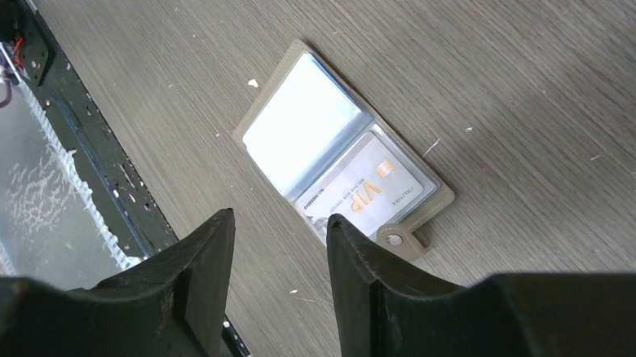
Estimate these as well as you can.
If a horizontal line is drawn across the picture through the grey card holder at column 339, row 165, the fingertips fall below it.
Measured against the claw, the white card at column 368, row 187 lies right.
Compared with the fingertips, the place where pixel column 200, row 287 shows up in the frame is lower.
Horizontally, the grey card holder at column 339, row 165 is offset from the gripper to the right.
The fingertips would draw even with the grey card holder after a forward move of 9 cm.
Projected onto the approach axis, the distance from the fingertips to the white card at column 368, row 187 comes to 7 cm.
